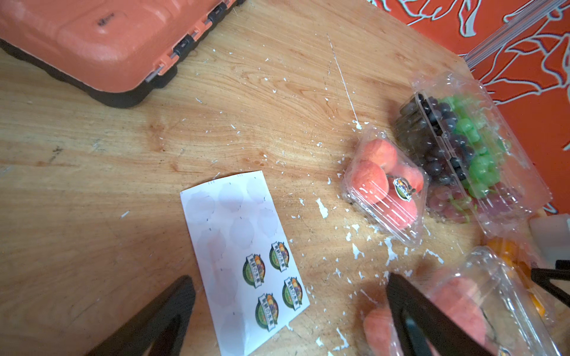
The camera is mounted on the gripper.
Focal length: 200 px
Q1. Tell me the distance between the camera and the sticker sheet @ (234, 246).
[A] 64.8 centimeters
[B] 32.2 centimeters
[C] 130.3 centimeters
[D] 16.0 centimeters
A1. [D] 16.0 centimeters

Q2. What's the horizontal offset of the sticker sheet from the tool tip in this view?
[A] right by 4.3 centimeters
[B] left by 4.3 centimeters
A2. [B] left by 4.3 centimeters

